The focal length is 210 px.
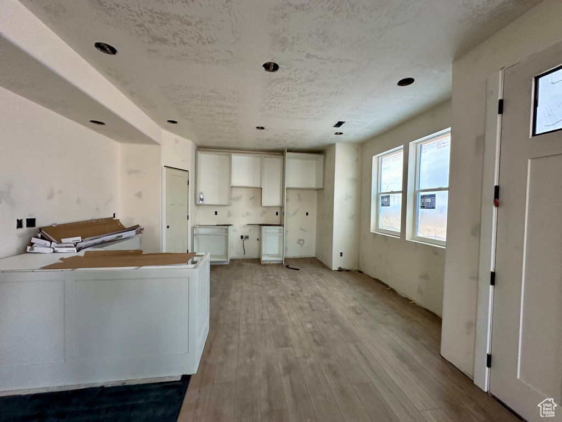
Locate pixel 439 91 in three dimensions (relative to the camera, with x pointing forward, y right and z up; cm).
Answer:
(228, 172, 130)

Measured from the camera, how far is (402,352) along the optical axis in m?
1.97

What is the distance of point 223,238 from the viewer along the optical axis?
16.4 feet

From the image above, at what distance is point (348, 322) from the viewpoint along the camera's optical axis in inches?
96.9

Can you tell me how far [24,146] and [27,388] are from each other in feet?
6.69

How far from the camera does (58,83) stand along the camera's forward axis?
171cm

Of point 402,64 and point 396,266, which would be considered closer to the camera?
point 402,64

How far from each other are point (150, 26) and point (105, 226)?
2.54 metres

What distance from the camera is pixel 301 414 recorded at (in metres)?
1.37

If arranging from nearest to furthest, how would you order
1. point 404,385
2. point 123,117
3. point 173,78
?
point 404,385, point 173,78, point 123,117

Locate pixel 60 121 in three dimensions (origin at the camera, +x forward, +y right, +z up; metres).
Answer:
(2.33, -2.46, 1.00)

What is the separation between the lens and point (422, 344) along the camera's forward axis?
2088 mm

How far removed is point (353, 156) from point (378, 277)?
7.90 feet

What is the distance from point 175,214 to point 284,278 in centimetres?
238

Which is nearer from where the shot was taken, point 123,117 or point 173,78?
point 173,78

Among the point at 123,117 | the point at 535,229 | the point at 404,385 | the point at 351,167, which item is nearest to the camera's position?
the point at 535,229

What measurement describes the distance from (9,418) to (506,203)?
3529 millimetres

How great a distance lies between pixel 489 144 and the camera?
60.4 inches

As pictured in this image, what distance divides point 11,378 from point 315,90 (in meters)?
3.50

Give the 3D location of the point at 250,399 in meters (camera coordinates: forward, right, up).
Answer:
(1.47, -0.21, -1.32)

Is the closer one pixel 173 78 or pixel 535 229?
pixel 535 229

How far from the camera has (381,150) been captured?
3.72 metres

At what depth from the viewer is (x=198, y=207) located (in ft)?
16.5
